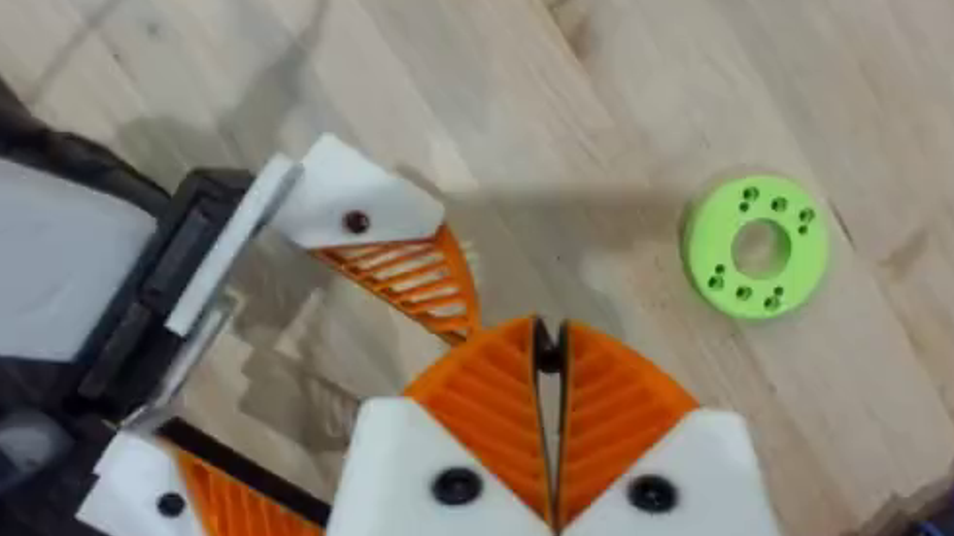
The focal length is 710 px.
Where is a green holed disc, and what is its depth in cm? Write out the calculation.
Pixel: (768, 201)
Edge pixels: (682, 246), (826, 246)
Apparent size = 826 - 682 = 144 px
True size ≈ 8.9 cm
Depth = focal length × true size / apparent size = 710 × 8.9 / 144 = 43.9 cm
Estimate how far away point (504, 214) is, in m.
0.438
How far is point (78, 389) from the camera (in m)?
0.243
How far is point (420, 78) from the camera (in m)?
0.424
